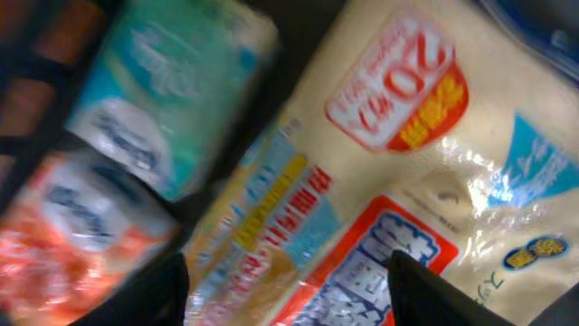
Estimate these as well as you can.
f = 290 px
The side-to-side move that centers the gripper on the teal pack near (x=184, y=57) is 3.4 cm to the left.
Ignoring sideways offset, the cream bag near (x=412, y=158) is ahead of the fingertips along the gripper's pointing direction by 1.2 cm.
In the left-right direction, the cream bag is displaced from the claw by 3.9 cm to the right.
Along where the gripper points, the separation between its tips and the teal pack near (x=184, y=57) is 3.1 cm.
The TCP, moving up or down in the tool frame to center on the teal pack near (x=184, y=57), needs to go 6.1 cm up.
